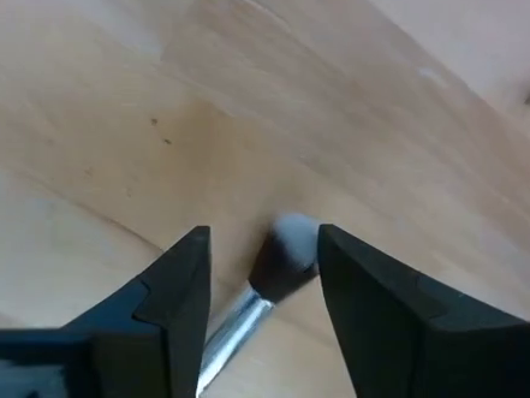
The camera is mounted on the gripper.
**Question:** The brush sideways from the fingers: how far?
**Answer:** 5 mm to the right.

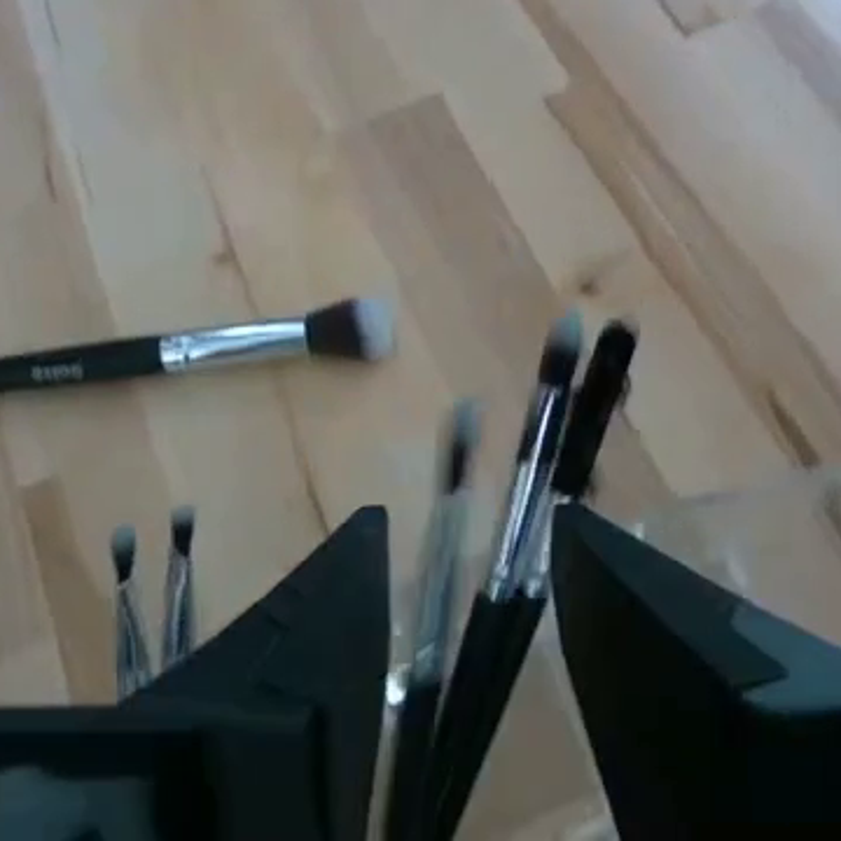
**Question:** The makeup brush at column 346, row 330 sideways from the fingers: how far?
(a) 30 mm to the left
(b) 30 mm to the right
**Answer:** (a)

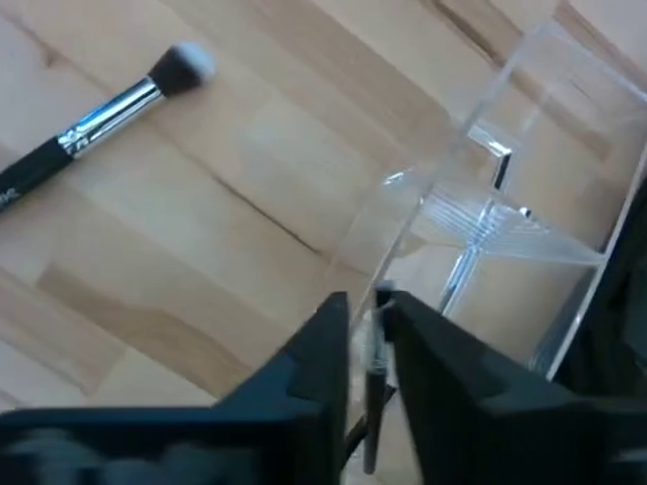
**Question:** The brush at column 183, row 69 sideways from the fingers: how far?
(a) 76 mm to the left
(b) 76 mm to the right
**Answer:** (a)

